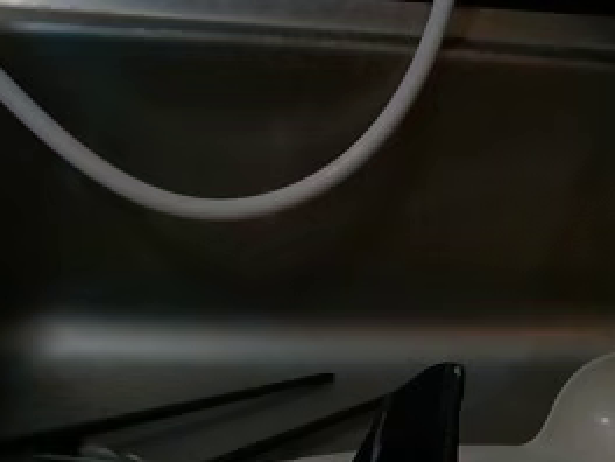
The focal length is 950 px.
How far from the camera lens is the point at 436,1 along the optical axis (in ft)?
1.52

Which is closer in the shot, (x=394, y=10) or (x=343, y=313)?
(x=394, y=10)

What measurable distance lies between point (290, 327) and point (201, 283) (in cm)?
5.5

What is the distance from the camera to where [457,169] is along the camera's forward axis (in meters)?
0.50

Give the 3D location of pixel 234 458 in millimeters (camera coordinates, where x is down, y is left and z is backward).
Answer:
(116, 36, -493)

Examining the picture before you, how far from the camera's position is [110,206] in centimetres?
51.7

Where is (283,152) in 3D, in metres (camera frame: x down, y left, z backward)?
(-0.041, 0.012, -0.505)

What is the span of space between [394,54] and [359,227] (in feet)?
0.32

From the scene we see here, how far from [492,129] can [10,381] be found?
285 millimetres

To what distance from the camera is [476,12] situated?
1.580ft

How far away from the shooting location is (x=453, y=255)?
20.85 inches

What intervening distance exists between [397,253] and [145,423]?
0.527 ft

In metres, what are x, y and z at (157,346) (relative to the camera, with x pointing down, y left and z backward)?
(0.064, 0.081, -0.543)

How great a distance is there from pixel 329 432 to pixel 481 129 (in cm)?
18.1

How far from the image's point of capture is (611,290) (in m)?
0.54

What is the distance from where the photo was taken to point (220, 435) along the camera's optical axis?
509 millimetres

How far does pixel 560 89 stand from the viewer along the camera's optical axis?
0.48 meters

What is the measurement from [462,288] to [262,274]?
11.4 centimetres

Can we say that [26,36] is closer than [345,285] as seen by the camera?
Yes

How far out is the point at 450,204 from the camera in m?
0.51
